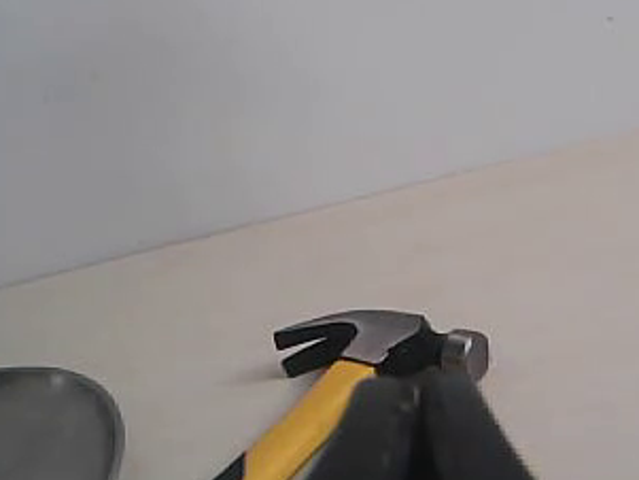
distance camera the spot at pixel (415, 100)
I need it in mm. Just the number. 650
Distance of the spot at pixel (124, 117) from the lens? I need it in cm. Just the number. 66.8
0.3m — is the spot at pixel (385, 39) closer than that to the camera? nope
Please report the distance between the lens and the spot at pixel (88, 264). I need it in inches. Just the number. 28.8
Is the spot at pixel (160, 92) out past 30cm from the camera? yep
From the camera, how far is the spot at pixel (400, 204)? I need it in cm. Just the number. 66.6
